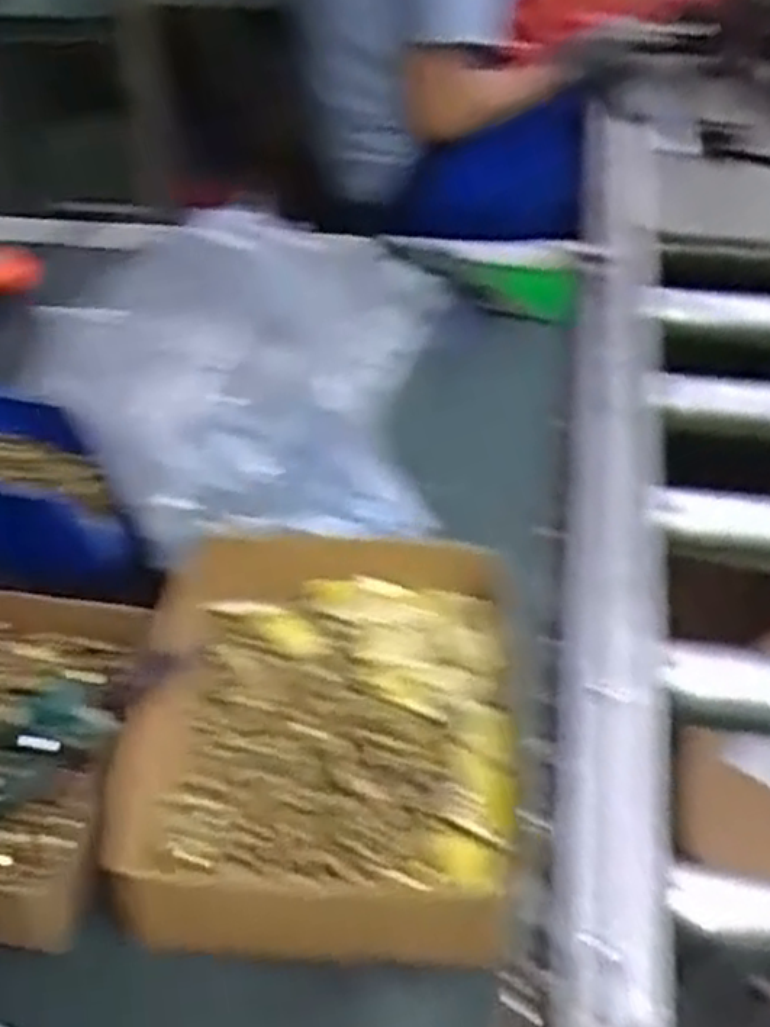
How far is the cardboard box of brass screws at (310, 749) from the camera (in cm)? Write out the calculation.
Edge pixels: (305, 532), (305, 959)
Physical size ≈ 20.8 cm
Size in pixels = 959 - 532 = 427 px
Focal length ≈ 1100 px
Distance from the camera = focal length * physical size / size in pixels = 1100 * 20.8 / 427 = 53.6 cm
